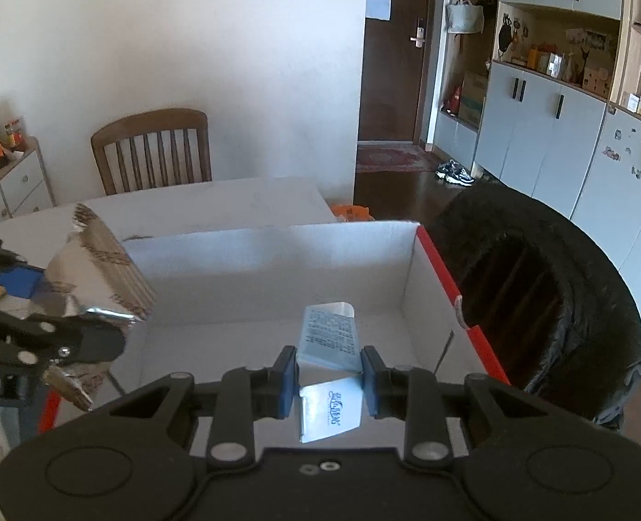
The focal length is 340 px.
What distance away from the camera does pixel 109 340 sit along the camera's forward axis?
0.13 meters

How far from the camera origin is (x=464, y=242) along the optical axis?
0.59 metres

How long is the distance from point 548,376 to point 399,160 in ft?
8.38

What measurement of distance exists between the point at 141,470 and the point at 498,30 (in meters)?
2.64

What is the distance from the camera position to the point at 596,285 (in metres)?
0.36

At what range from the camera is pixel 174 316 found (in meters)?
0.33

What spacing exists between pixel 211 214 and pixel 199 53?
820 millimetres

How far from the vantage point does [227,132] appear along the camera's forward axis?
116.4 centimetres

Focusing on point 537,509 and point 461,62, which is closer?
point 537,509

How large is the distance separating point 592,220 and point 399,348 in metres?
1.70

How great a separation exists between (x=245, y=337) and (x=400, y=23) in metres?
2.99

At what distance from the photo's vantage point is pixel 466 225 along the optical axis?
591 millimetres

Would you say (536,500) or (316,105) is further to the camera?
(316,105)

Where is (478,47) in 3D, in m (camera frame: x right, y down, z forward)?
(1.236, -1.713, 2.119)

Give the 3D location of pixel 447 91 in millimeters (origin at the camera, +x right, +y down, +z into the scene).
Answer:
(1076, -1470, 2551)

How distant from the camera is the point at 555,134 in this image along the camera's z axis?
58.74 inches

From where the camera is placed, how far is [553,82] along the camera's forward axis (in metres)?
1.40

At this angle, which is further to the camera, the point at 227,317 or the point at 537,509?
the point at 227,317

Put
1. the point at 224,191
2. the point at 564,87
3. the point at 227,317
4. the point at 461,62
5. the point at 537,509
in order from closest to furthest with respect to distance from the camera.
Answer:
the point at 537,509, the point at 227,317, the point at 224,191, the point at 564,87, the point at 461,62

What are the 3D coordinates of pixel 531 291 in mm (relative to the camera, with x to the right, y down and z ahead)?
(382, 53, 534)

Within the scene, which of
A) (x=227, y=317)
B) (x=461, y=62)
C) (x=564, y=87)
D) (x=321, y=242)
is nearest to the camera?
(x=321, y=242)

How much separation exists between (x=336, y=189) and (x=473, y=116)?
1.58 metres

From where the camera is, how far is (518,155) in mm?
1852
